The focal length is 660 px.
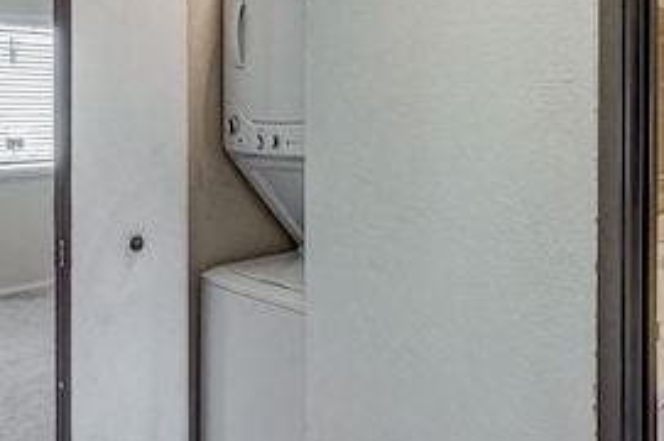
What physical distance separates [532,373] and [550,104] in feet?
1.50

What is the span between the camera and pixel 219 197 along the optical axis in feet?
7.65

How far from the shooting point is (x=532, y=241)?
110cm

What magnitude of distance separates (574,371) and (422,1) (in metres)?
0.71

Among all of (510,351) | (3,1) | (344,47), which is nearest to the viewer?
(510,351)

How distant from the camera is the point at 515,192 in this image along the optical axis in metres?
1.11

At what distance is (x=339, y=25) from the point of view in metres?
1.40

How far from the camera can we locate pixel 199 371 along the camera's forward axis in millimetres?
2331

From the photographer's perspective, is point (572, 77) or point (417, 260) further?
point (417, 260)

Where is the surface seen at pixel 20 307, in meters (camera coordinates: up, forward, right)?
(-0.49, 4.68, -1.92)

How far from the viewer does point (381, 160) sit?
4.46 ft

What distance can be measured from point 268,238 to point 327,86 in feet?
3.63

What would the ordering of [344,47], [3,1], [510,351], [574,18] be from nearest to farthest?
[574,18] < [510,351] < [344,47] < [3,1]

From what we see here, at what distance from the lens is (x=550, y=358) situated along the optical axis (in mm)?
1104

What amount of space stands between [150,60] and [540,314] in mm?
1382

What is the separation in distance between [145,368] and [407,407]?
100 centimetres

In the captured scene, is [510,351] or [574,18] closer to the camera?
[574,18]

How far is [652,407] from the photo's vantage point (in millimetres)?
1038

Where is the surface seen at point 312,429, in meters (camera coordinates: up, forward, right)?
(-0.47, 1.64, -0.03)

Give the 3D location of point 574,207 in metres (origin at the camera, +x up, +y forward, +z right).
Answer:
(0.02, 1.03, 0.40)

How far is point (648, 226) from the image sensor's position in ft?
3.26

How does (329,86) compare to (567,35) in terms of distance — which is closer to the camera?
(567,35)

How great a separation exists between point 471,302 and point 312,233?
1.53 feet
